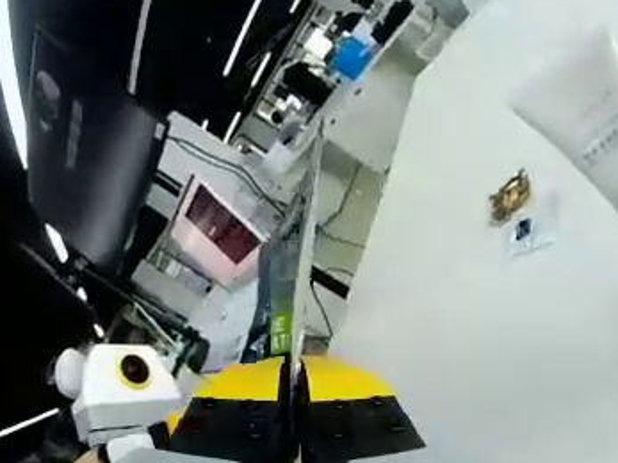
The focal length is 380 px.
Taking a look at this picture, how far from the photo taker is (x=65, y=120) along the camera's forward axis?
614mm

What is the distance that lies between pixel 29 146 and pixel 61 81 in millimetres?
273

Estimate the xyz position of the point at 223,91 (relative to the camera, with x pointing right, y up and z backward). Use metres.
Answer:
(-1.316, 2.140, -5.399)

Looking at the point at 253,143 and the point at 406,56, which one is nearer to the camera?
the point at 406,56

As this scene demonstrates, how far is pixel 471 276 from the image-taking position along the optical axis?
40.5 cm

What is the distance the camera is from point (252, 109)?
5449 millimetres

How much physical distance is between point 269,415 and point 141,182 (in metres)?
0.675

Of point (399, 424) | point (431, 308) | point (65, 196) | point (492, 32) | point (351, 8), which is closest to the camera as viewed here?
point (399, 424)

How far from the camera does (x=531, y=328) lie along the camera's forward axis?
281 mm

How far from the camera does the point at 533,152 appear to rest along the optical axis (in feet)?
1.312

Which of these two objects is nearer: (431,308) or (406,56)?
(431,308)

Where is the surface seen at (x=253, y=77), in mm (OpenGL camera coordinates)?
(-840, 2347, -5364)

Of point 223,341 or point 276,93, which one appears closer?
point 223,341

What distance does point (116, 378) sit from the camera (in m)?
0.218

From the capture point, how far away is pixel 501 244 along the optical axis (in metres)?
0.383

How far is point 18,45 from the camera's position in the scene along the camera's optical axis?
170.0 centimetres

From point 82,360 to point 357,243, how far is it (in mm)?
2814

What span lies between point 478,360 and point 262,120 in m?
5.508

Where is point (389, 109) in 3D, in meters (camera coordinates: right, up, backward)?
(0.618, 0.919, -2.712)

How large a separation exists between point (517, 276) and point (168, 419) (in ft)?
1.087

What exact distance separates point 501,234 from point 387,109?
99.69 inches

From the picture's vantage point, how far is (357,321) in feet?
1.985

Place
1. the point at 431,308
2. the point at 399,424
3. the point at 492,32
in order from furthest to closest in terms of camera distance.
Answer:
the point at 492,32, the point at 431,308, the point at 399,424
